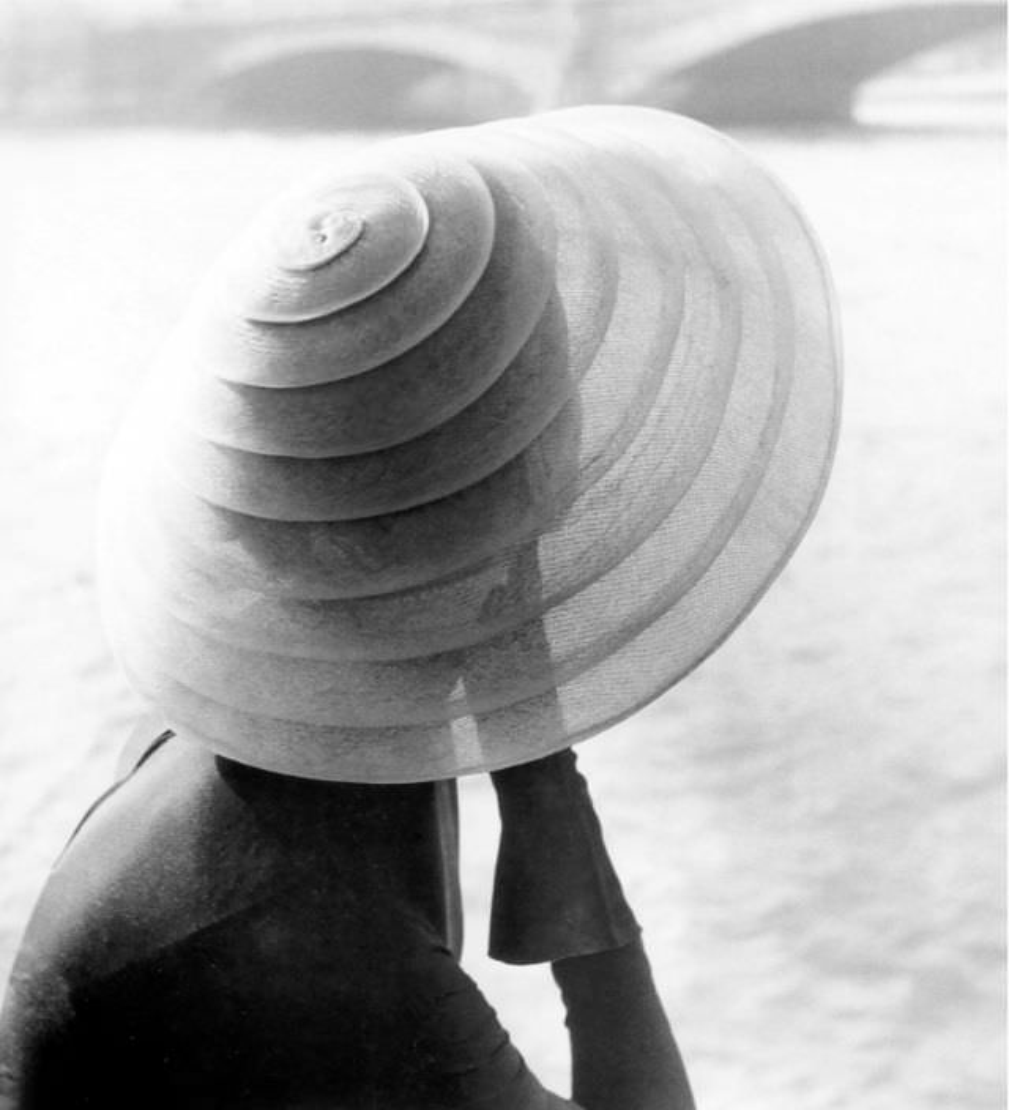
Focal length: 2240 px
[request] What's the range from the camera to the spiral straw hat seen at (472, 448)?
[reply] 1.24 m.
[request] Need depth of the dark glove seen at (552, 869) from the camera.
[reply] 1.40 m.
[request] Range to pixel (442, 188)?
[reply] 1.25 m.
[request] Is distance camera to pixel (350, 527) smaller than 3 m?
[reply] Yes.
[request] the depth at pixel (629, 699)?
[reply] 1.30 m.
